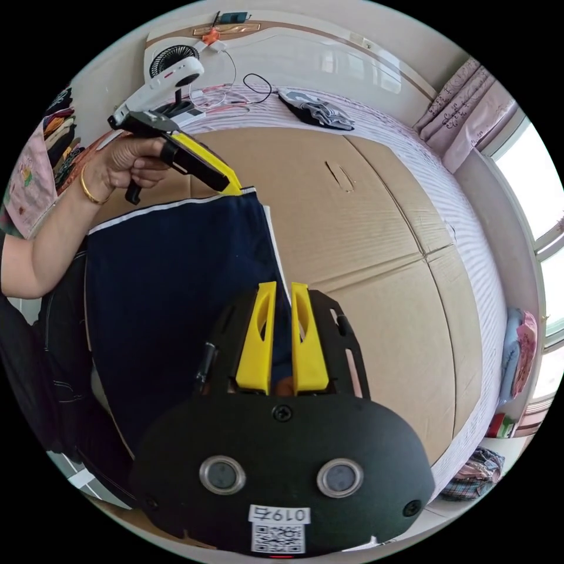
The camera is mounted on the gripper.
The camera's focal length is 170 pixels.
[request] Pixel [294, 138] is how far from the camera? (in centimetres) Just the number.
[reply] 47
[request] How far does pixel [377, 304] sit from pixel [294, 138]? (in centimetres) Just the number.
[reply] 63
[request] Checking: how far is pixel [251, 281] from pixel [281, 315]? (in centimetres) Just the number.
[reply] 8
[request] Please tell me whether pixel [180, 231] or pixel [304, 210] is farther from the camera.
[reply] pixel [304, 210]
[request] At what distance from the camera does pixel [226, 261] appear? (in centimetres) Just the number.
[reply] 28
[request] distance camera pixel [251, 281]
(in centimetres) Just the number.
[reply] 28
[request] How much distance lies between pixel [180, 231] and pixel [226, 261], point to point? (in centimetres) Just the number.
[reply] 12
